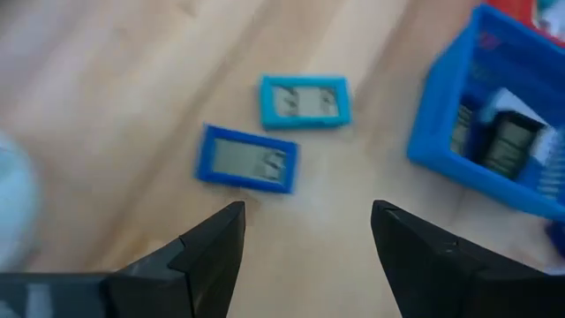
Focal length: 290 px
1. Suppose the blue basket at (499, 56) gets flicked horizontally so it leaves the picture as soon as possible. Does it go left or right?
right
2. If the gripper is at the image centre, which way, left or right, must it move in the image to get away from the blue basket at (499, 56)?
left
